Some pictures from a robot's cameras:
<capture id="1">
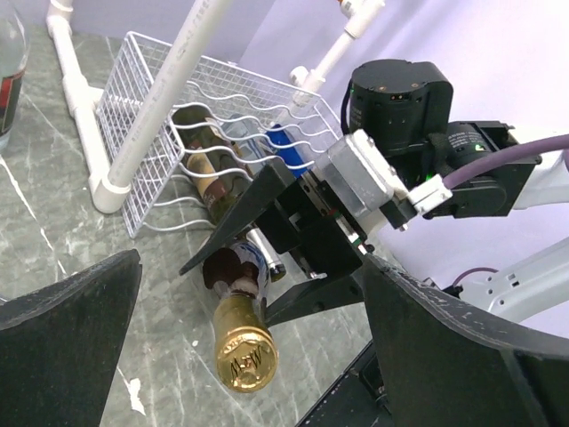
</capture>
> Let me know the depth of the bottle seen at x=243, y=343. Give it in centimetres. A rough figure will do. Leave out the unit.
17
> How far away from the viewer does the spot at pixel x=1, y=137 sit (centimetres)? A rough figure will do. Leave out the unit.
39
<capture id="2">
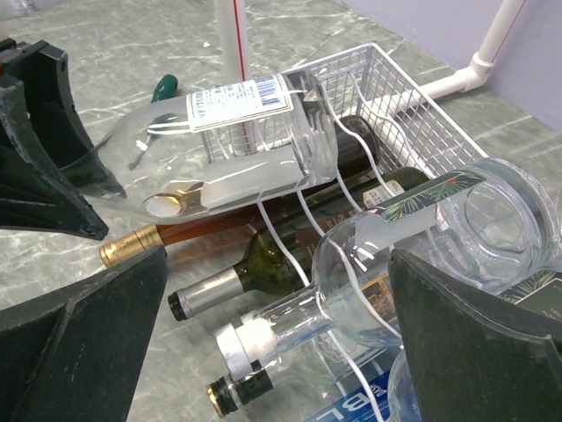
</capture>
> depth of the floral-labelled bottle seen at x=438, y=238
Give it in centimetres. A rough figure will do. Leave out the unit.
24
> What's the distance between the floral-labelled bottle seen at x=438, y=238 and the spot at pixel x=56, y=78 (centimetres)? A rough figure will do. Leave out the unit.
28
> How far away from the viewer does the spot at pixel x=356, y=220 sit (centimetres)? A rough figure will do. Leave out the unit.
26
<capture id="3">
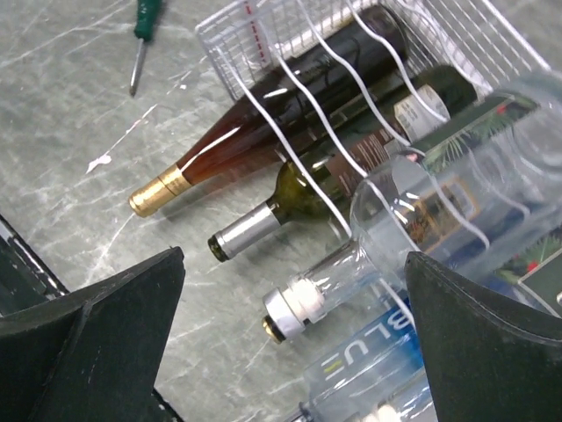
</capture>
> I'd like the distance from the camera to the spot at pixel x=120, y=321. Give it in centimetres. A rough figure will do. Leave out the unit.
10
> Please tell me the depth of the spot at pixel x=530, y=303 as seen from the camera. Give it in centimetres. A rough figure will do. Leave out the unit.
19
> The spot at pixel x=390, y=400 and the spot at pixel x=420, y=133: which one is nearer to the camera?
spot at pixel x=390, y=400
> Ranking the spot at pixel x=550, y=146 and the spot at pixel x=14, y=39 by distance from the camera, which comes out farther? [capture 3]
spot at pixel x=14, y=39
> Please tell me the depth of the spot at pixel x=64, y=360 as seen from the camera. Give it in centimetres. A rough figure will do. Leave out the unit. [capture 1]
9
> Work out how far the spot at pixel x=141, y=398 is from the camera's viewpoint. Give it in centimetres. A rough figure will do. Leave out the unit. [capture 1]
34
